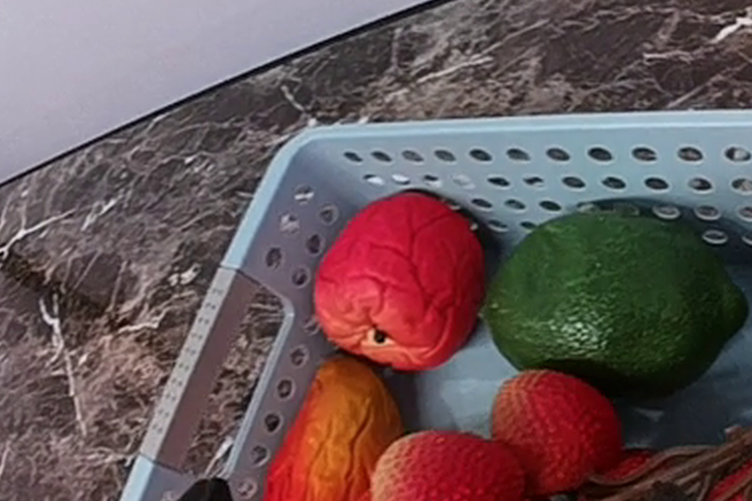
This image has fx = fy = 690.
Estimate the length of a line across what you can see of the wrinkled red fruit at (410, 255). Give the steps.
True size ≈ 6.8 cm
Opposite edges: (375, 361), (430, 195)
Size in pixels = √((430 - 375)² + (361 - 195)²) = 175 px
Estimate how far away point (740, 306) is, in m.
0.20
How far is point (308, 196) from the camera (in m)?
0.28
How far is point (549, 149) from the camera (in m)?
0.22
